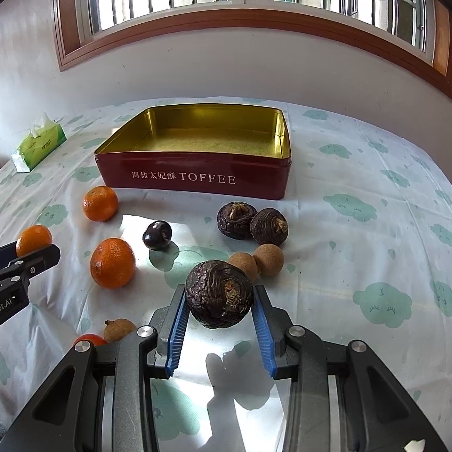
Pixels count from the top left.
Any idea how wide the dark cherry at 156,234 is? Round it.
roughly 2 cm
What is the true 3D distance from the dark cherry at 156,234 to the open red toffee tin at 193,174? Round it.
8 cm
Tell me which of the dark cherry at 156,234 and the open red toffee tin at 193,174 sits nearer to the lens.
That would be the dark cherry.
